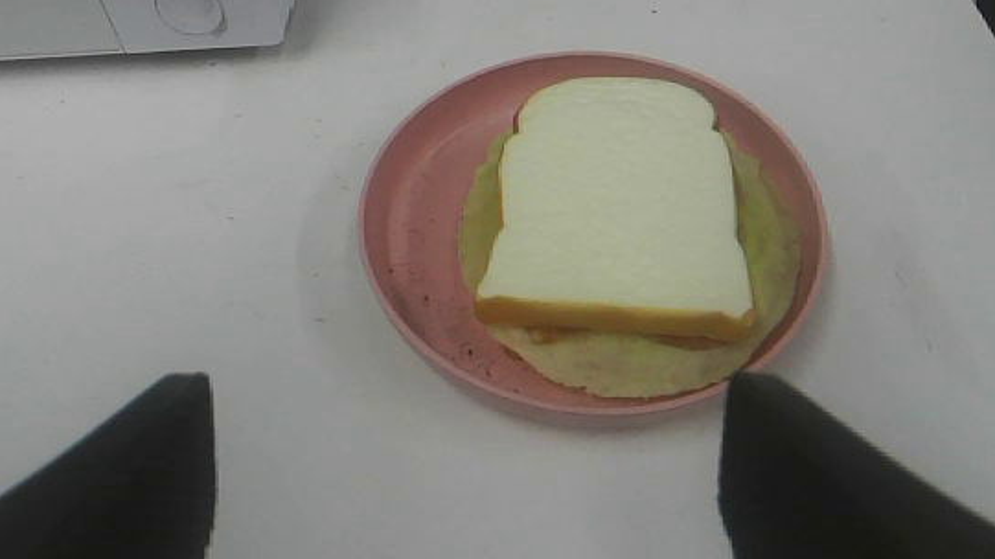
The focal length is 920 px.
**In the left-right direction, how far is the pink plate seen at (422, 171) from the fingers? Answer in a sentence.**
Laterally, the pink plate seen at (422, 171) lies away from the gripper tips by 17 mm to the left.

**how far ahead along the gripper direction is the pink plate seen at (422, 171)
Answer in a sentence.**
Measured along the approach axis, the fingertips are short of the pink plate seen at (422, 171) by 337 mm.

